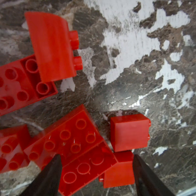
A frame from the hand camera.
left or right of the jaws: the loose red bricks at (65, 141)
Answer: Pretty sure it's left.
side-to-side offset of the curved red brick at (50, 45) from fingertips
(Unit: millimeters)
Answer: Best guess: 25 mm to the left.
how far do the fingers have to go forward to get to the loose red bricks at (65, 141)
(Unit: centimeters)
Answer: Estimated 0.9 cm.
